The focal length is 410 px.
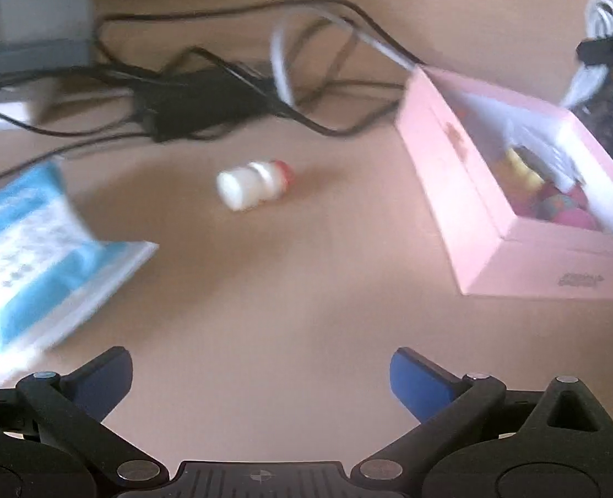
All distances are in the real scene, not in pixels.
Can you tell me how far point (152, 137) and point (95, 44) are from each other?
4.15 inches

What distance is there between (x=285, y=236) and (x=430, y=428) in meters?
0.192

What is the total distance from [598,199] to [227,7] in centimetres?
39.1

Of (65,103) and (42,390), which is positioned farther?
(65,103)

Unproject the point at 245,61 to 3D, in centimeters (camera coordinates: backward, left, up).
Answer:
(-36.1, 5.5, 17.9)

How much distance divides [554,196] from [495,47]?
0.175 meters

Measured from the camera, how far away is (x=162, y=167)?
0.283 m

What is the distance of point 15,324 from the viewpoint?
152mm

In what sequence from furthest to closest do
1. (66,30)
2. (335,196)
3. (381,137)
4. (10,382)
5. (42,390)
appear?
(381,137) → (335,196) → (66,30) → (10,382) → (42,390)

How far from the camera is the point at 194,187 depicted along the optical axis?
274 millimetres

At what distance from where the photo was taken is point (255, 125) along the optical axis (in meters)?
0.337

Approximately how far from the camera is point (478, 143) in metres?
0.382

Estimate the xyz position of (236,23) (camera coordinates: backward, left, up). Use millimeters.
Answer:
(-332, 59, 206)

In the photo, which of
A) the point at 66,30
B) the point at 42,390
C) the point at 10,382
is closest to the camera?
the point at 42,390

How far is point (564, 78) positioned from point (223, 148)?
40.5 centimetres

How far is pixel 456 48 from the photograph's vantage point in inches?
14.44

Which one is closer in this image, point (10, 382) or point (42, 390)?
point (42, 390)

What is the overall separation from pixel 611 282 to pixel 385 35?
0.273 m

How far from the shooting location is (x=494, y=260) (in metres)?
0.225

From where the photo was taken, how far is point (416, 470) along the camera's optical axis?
0.064m

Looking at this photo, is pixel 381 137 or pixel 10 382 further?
pixel 381 137

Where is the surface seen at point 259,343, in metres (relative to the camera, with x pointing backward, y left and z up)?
(-0.206, 0.024, -0.048)

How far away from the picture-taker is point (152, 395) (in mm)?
176
